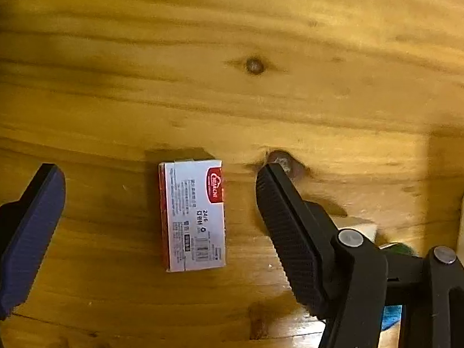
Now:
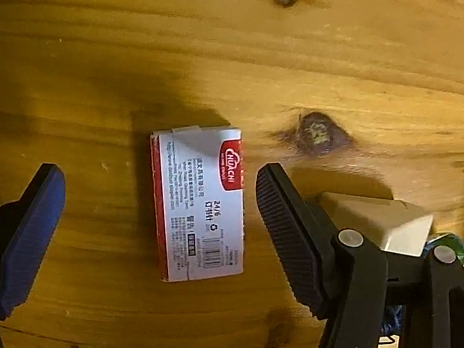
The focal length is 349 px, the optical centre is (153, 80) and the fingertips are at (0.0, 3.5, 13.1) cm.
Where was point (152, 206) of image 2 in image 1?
[159, 216]
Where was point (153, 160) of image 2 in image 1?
[160, 182]
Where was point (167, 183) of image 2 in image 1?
[170, 197]
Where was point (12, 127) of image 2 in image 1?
[53, 157]
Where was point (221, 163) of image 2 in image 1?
[208, 184]
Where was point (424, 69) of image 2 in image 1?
[370, 115]
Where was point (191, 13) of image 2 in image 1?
[187, 79]
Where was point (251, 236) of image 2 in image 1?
[231, 239]
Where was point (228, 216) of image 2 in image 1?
[214, 222]
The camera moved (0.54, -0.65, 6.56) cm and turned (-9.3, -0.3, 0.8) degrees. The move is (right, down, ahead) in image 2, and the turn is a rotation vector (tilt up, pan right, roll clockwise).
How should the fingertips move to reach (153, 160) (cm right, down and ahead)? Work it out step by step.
Match in image 1: (160, 182)
Lens distortion: small
Without the rotation = (160, 182) rotated by (9.3, 0.3, -0.8) degrees = (163, 123)
Parallax in y = 123 − 160 = -37 px
Pixels from centre = 123 − 80 = 43 px
Depth = (focal length × move down − pixels from centre × move ahead) ÷ parallax = (349 × (-0.65) − 43 × 6.56) ÷ (-37) = (-226.85 − 282.08) ÷ (-37) = -508.93 ÷ (-37) = 13.8 cm
Right of the camera = (x − centre x) × depth ÷ focal length = (153 − 153) × 13.8 ÷ 349 = 0.0 cm
Down from the camera = (y − centre y) × depth ÷ focal length = (160 − 80) × 13.8 ÷ 349 = 3.2 cm
Offset = (right, down, depth) − fingertips = (0.0, 3.2, 13.8) − (0.0, 3.5, 13.1) = (0.0, -0.3, 0.7) cm
Is that point where the fingertips would close? maybe
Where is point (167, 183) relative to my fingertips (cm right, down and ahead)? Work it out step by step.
Match in image 1: (170, 197)
Lens distortion: small
Without the rotation = (170, 197) rotated by (9.3, 0.3, -0.8) degrees = (172, 137)
Parallax in y = 137 − 183 = -46 px
Pixels from centre = 137 − 80 = 57 px
Depth = (focal length × move down − pixels from centre × move ahead) ÷ parallax = (349 × (-0.65) − 57 × 6.56) ÷ (-46) = (-226.85 − 373.92) ÷ (-46) = -600.77 ÷ (-46) = 13.1 cm
Right of the camera = (x − centre x) × depth ÷ focal length = (167 − 153) × 13.1 ÷ 349 = 0.5 cm
Down from the camera = (y − centre y) × depth ÷ focal length = (183 − 80) × 13.1 ÷ 349 = 3.9 cm
Offset = (right, down, depth) − fingertips = (0.5, 3.9, 13.1) − (0.0, 3.5, 13.1) = (0.5, 0.4, 0.0) cm
Is that point where the fingertips would close? yes
